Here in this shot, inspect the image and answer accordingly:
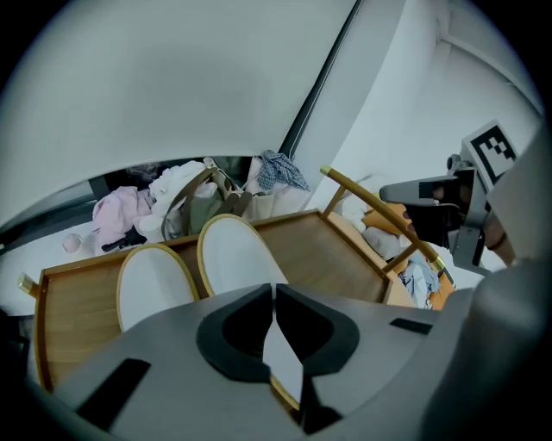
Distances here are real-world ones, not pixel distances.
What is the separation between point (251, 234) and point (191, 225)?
1.067 feet

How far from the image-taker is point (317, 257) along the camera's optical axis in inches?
10.10

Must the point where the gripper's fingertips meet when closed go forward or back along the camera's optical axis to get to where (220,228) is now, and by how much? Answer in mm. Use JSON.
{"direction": "forward", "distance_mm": 48}

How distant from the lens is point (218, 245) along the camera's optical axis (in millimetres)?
148

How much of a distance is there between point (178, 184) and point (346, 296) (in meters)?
0.548

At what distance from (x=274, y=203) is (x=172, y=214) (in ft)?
1.459

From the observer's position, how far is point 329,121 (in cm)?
49.5

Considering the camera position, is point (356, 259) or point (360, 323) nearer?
point (360, 323)

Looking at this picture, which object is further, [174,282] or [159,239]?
[159,239]

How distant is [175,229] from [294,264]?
396mm

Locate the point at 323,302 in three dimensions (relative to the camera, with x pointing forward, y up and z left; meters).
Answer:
(0.071, -0.051, -0.031)

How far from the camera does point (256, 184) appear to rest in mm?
659

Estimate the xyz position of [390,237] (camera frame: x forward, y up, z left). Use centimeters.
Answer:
(66.1, -9.7, -74.3)

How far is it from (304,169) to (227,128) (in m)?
0.436

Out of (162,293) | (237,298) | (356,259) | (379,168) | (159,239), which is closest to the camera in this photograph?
(237,298)

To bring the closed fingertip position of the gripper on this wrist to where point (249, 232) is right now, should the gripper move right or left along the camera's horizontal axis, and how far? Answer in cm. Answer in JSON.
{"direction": "left", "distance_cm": 4.0}

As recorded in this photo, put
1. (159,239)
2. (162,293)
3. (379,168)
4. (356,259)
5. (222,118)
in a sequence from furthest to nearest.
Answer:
(379,168), (222,118), (159,239), (356,259), (162,293)

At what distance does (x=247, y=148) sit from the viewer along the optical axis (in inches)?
22.95

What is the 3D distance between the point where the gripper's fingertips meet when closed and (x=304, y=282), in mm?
117

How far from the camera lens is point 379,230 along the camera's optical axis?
71.8cm

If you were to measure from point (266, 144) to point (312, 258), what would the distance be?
2.049ft

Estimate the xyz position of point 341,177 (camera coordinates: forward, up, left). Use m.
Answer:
(0.313, 0.120, -0.180)

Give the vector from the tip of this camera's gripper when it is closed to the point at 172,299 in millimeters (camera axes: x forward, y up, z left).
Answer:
(4, -36, 123)

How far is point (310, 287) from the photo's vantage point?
0.203 meters

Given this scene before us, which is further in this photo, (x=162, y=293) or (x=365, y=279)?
(x=365, y=279)

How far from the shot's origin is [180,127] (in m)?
0.332

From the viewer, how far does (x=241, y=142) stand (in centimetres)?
53.3
